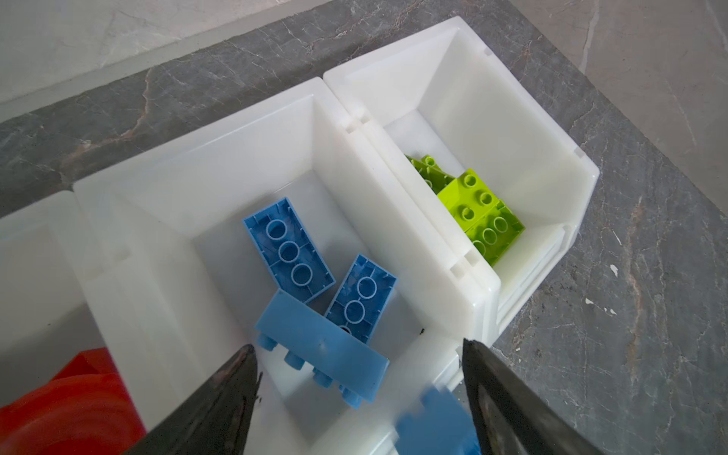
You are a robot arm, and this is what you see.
the blue lego @ x=299, y=270 lateral offset from jaws:
left by 4.0 centimetres
the blue brick @ x=357, y=305 depth estimate:
16.2 centimetres
the blue brick @ x=357, y=305 offset from gripper (L/R):
left by 0.3 centimetres
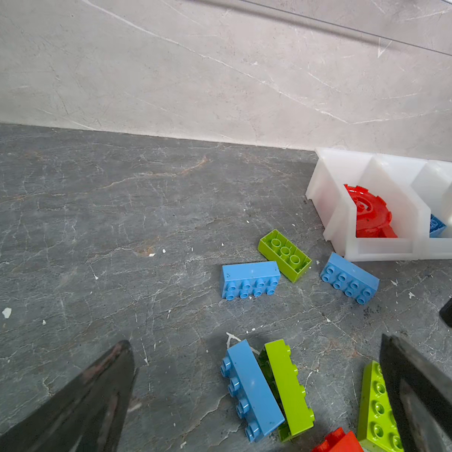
the blue lego @ x=350, y=280 lateral offset from jaws:
right by 11.2 centimetres
the blue lego @ x=350, y=280 depth estimate:
31.1 centimetres
